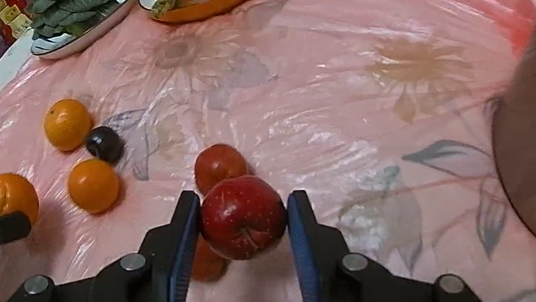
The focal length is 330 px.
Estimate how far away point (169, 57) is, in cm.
29.2
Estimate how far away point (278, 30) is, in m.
0.267
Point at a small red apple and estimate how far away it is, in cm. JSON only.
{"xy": [243, 218], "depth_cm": 10.5}
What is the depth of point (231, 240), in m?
0.104
